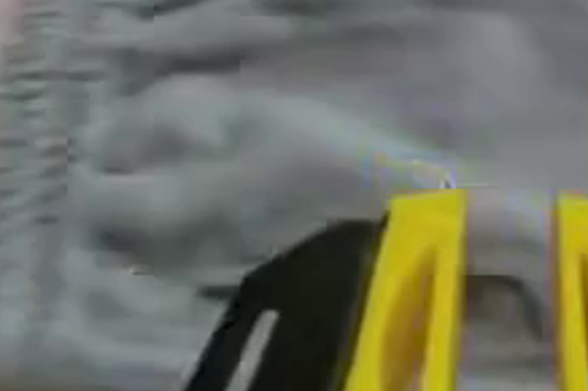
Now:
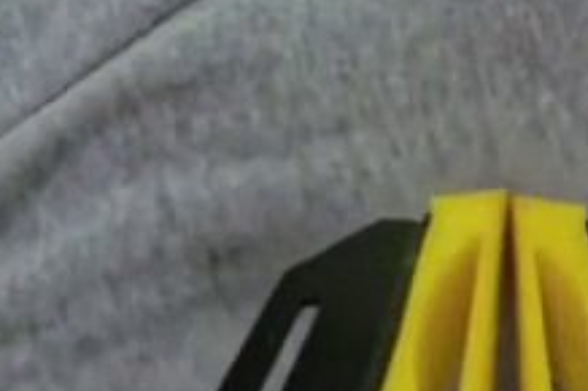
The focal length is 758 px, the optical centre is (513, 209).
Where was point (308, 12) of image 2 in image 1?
out of view
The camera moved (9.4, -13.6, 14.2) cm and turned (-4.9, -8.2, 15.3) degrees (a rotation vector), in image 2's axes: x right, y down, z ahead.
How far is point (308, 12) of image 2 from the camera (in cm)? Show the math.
Same point in image 1: out of view, so can't triangulate
Depth ≈ 22.6 cm
